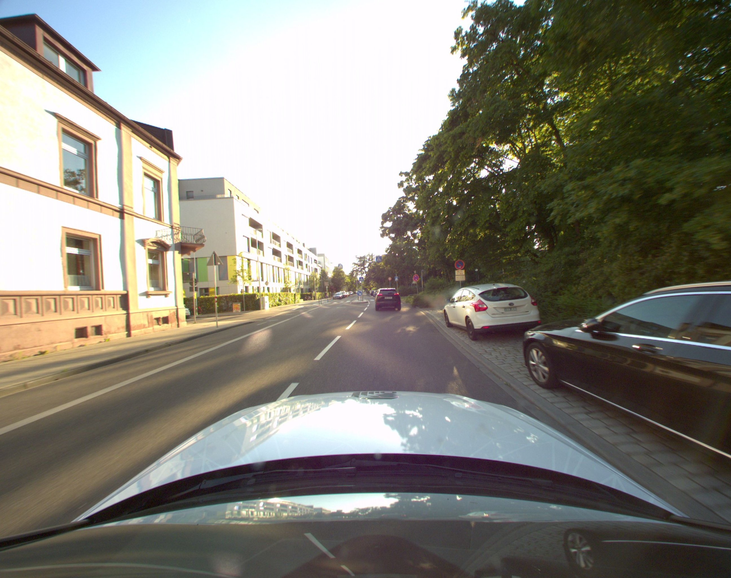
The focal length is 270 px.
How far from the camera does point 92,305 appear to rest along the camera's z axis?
33.6 ft

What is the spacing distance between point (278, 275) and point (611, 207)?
5172 cm

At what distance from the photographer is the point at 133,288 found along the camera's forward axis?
12033 mm

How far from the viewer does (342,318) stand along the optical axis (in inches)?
567

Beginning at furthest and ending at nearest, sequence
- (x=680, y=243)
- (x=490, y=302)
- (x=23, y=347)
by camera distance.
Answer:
(x=23, y=347)
(x=490, y=302)
(x=680, y=243)

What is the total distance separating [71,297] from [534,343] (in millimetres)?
13959

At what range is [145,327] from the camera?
12.6 meters

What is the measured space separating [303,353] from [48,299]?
9153mm

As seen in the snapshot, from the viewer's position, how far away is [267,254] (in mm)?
45355

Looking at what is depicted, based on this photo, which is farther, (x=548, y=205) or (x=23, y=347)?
(x=23, y=347)

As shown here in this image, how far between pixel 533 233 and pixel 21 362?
16904 millimetres

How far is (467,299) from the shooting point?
7902 millimetres

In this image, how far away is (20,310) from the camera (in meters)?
8.11

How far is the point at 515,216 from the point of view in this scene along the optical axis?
36.5 feet

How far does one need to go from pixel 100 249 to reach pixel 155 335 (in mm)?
3921

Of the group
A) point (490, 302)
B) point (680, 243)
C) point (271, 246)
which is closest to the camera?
point (680, 243)

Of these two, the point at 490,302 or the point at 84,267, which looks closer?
the point at 490,302

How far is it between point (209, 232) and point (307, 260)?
44526mm

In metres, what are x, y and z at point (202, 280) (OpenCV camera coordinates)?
(-20.79, -0.88, 33.81)

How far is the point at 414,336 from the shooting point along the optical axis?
28.1 feet

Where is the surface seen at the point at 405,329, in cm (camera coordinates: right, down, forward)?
(127, 152, 993)

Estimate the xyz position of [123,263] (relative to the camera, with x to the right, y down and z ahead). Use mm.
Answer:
(-10581, -1025, 11697)

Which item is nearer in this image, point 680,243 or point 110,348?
point 680,243
